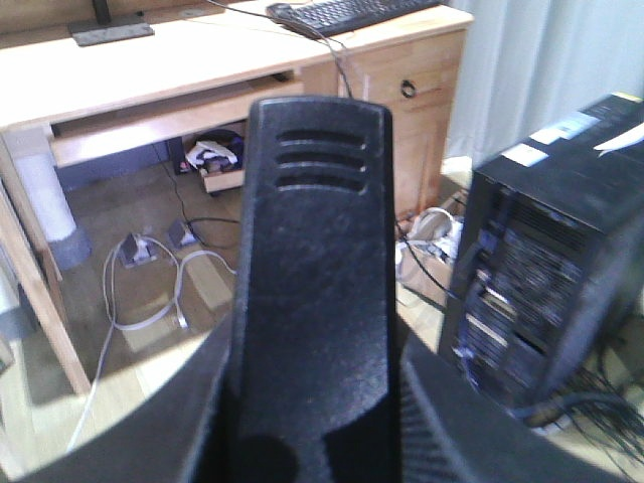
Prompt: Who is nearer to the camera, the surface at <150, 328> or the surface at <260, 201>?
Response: surface at <260, 201>

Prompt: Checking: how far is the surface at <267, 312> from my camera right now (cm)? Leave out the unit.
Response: 10

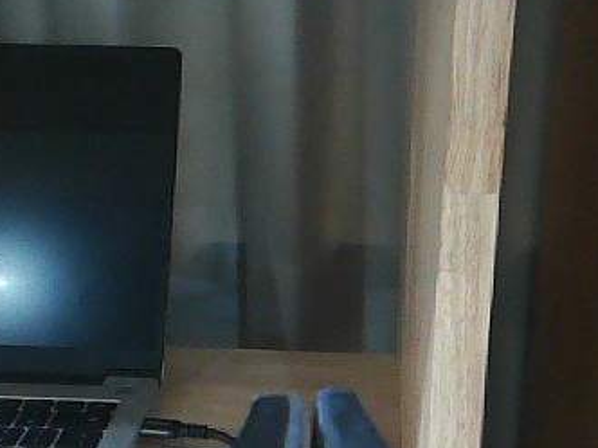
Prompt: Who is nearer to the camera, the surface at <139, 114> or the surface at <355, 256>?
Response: surface at <139, 114>

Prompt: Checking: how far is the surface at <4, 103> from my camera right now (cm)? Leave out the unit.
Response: 57

